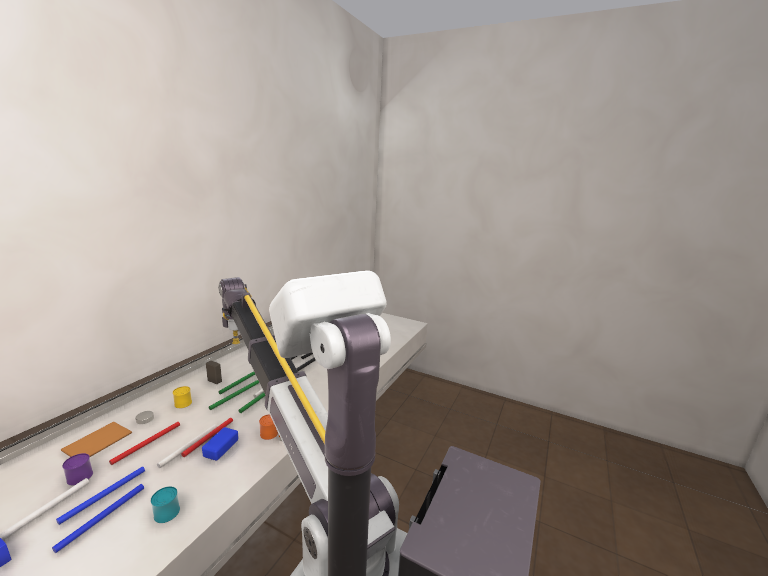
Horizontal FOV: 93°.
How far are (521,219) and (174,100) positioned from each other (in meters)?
2.230

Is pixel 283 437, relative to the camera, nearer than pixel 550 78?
Yes

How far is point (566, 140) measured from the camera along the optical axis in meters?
2.429

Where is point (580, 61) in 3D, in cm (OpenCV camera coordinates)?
(123.7, -142.6, 229.2)

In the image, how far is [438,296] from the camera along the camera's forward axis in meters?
3.133

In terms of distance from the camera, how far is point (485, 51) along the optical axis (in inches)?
99.11

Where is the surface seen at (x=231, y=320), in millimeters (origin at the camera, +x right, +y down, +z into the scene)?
(-497, 106, 1187)

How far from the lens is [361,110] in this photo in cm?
272.6

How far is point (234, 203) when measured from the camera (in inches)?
73.11

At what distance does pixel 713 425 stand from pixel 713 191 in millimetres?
1545

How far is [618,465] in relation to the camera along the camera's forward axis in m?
2.393

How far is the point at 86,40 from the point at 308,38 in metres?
1.225

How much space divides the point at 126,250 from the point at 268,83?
1.118 m

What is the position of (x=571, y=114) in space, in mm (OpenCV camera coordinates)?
(1226, -1135, 2381)

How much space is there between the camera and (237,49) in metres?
1.716

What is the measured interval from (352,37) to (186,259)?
6.212 feet

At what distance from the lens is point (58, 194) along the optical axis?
1.219 metres

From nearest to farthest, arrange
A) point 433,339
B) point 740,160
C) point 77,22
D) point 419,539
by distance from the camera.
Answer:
point 419,539, point 77,22, point 740,160, point 433,339

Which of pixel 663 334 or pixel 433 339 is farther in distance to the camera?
pixel 433 339

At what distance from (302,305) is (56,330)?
141.1 cm

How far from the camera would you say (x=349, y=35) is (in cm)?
244.1

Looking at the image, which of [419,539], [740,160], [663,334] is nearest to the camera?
[419,539]

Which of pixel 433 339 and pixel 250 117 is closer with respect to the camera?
pixel 250 117
